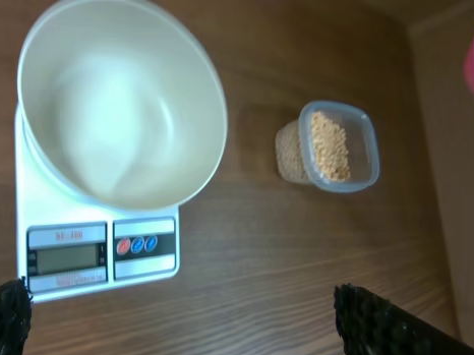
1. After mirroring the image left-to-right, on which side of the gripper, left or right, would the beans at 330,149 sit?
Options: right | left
left
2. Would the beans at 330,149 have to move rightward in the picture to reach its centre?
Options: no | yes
no
